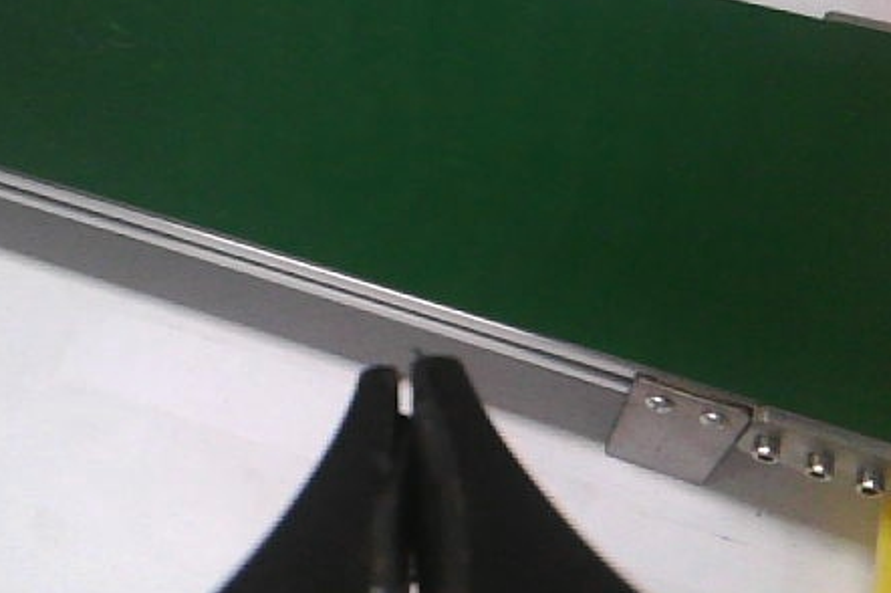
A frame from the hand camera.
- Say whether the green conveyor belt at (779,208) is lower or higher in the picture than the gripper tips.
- higher
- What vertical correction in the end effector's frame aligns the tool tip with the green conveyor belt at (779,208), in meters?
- 0.051 m down
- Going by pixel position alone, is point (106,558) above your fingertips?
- no
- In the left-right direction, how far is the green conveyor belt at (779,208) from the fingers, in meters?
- 0.114 m to the right
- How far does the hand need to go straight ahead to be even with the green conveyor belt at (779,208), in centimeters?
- 19.4 cm
